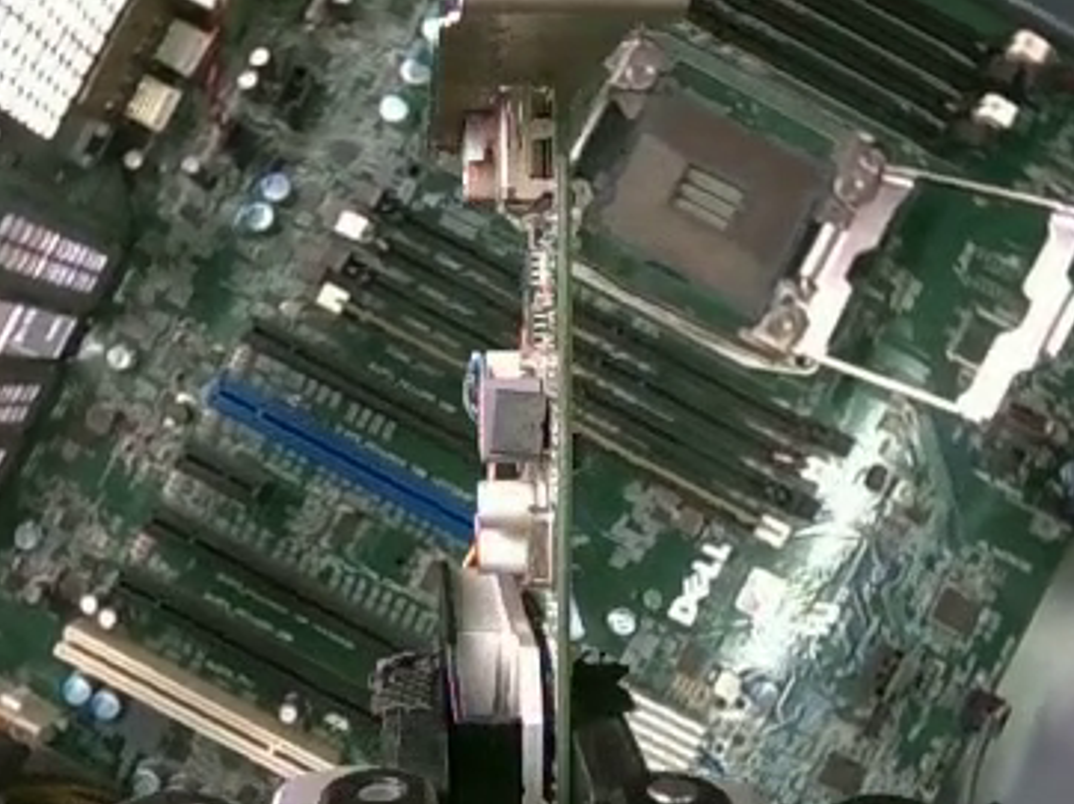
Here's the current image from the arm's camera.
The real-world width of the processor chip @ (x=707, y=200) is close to 60 millimetres.
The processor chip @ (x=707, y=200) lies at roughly 342 millimetres from the camera.
